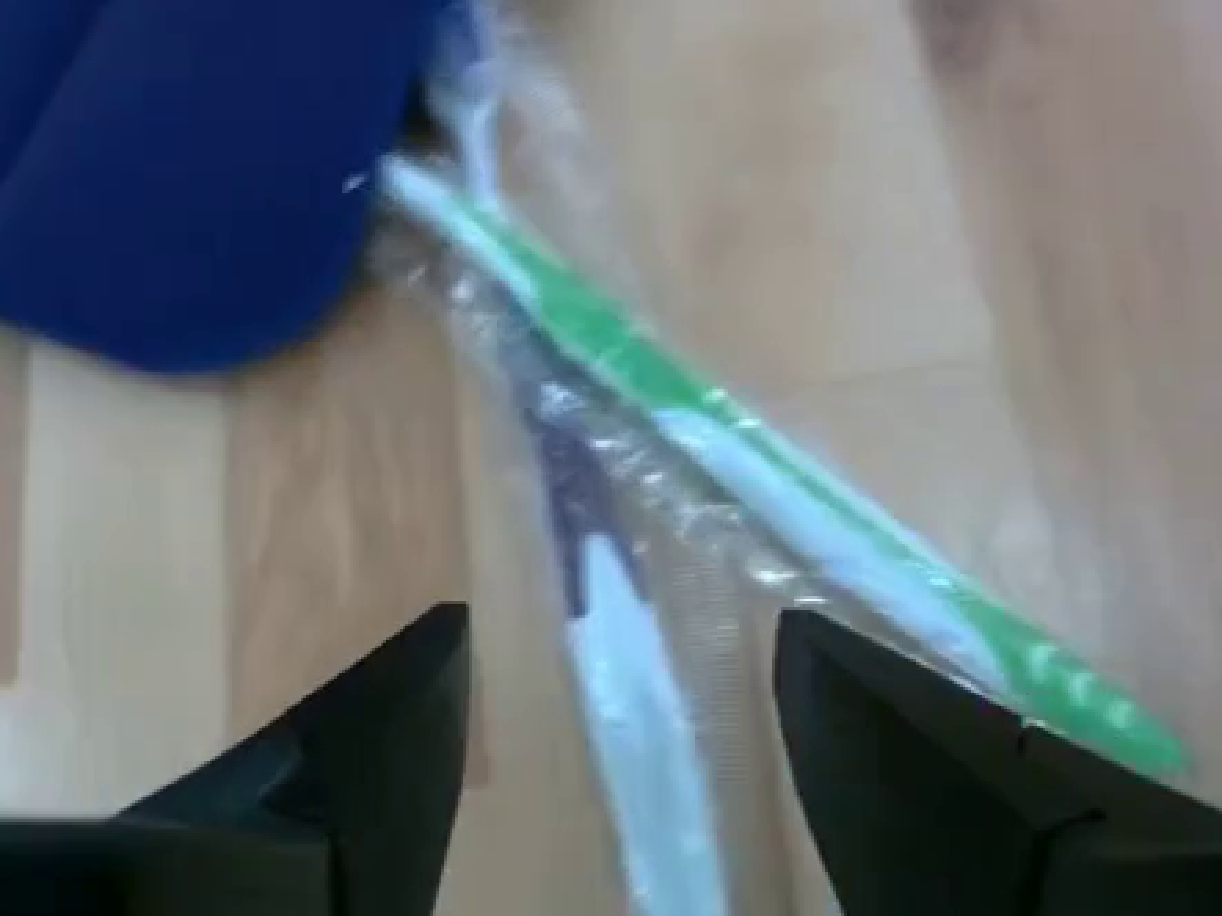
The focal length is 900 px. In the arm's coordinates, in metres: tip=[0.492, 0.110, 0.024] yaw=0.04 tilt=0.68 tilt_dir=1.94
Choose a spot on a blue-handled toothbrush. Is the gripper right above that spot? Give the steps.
Blue-handled toothbrush: at (608, 638)
Going straight down, the gripper lands at: (659, 662)
Gap right in the image ≈ -0.008 m
Gap up in the image ≈ 0.003 m
Image right, in the arm's axes = (cos(yaw), sin(yaw)) = (cos(0.04), sin(0.04)) = (0.999, 0.040)
Image up, in the arm's axes = (-sin(yaw), cos(yaw)) = (-0.040, 0.999)
Move = gap right × image right + gap up × image up = -0.008 × (0.999, 0.040) + 0.003 × (-0.040, 0.999) = (-0.008, 0.003) m
New position = tip + move = (0.492, 0.110) + (-0.008, 0.003) = (0.484, 0.113) m
Length of the move = √((-0.008)² + 0.003²) = 0.009 m
Lined up (within 0.02 m)? 0.009 < 0.02, so yes
